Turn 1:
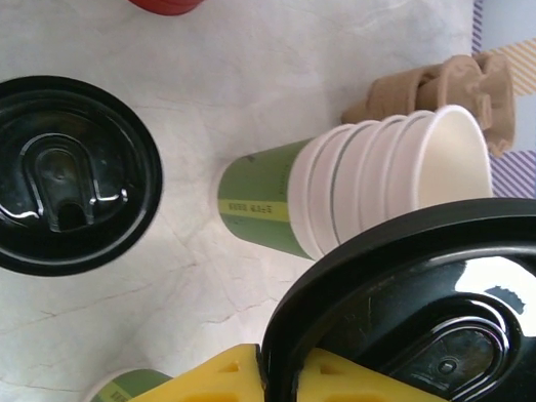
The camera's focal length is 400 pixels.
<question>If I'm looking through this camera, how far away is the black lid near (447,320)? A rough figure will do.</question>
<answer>~9 cm</answer>
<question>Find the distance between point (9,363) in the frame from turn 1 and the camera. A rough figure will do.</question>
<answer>~22 cm</answer>
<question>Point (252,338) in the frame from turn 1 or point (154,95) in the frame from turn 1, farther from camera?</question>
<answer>Point (252,338) in the frame from turn 1</answer>
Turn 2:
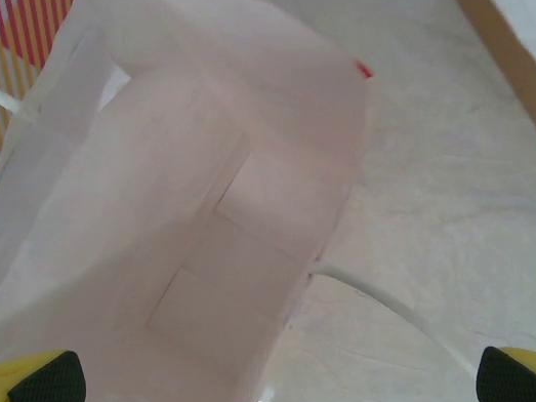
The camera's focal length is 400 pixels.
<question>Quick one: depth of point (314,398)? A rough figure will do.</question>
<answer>~36 cm</answer>
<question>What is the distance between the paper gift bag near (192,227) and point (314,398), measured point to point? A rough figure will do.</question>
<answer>~20 cm</answer>
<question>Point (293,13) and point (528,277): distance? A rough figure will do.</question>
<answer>~34 cm</answer>
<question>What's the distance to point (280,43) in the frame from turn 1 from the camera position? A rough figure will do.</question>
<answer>~35 cm</answer>
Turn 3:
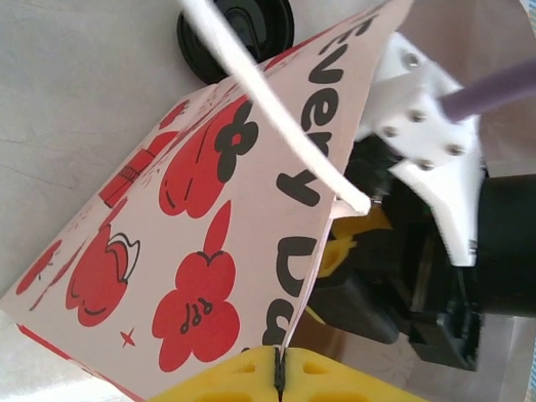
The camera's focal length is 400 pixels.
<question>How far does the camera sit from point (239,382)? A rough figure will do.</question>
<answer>~7 cm</answer>
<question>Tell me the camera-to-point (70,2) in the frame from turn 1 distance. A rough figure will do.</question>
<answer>~24 cm</answer>
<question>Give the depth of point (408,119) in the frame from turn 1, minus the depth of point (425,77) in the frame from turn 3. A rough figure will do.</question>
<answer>8 cm</answer>
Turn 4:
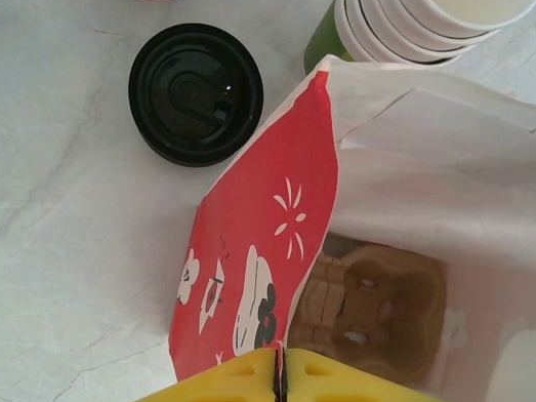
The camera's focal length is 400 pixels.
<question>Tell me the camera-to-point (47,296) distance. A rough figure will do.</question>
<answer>~29 cm</answer>
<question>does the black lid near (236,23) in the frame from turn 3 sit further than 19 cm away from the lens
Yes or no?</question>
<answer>Yes</answer>
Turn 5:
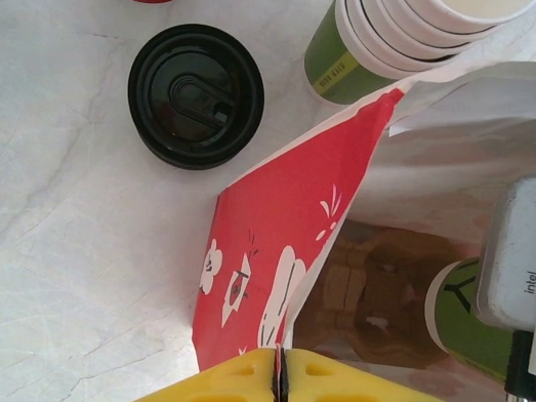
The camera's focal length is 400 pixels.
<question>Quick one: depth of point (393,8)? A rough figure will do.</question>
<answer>~21 cm</answer>
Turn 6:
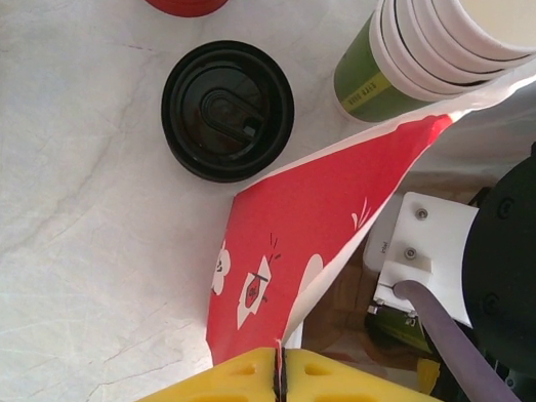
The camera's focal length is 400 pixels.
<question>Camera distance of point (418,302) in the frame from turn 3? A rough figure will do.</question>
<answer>~14 cm</answer>
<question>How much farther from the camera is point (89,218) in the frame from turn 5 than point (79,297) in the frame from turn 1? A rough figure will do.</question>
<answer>6 cm</answer>
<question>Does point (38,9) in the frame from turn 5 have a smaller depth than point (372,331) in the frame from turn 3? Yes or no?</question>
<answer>No</answer>
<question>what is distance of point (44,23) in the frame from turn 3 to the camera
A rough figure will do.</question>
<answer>~29 cm</answer>
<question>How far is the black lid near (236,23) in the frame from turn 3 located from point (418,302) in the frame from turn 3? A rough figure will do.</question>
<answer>~29 cm</answer>
